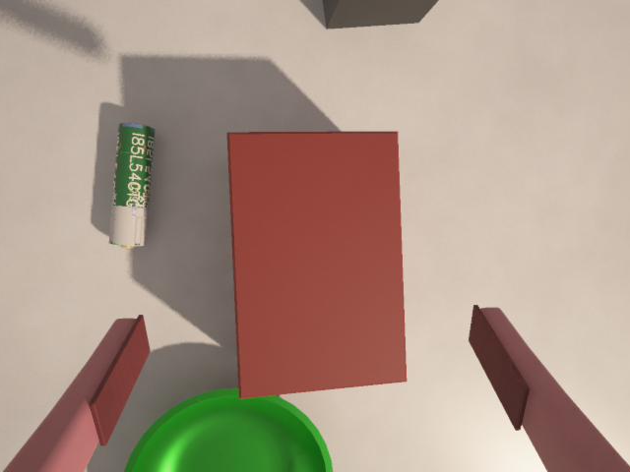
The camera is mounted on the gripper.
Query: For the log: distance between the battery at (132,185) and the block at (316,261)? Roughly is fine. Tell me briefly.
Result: Looks like 8 centimetres.
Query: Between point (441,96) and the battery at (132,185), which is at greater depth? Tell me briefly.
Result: I'd go with point (441,96).
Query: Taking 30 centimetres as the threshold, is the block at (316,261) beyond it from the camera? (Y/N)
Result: N
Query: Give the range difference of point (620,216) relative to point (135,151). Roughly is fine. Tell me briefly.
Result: Point (620,216) is 5 centimetres farther back.
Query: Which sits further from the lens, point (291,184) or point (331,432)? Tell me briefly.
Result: Point (331,432) is deeper.
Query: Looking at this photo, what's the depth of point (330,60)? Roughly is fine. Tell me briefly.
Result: Somewhere near 22 centimetres.
